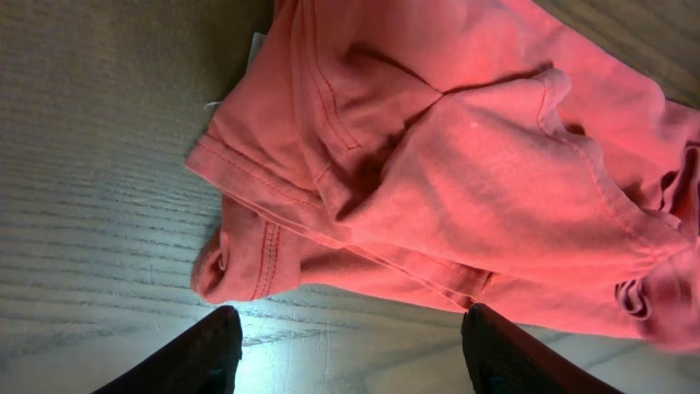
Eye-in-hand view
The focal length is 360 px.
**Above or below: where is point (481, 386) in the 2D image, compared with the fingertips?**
Below.

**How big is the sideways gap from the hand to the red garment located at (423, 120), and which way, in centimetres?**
3.7 cm to the right.

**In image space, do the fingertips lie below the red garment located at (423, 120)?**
Yes.

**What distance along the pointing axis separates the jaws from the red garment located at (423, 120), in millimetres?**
About 109 mm.

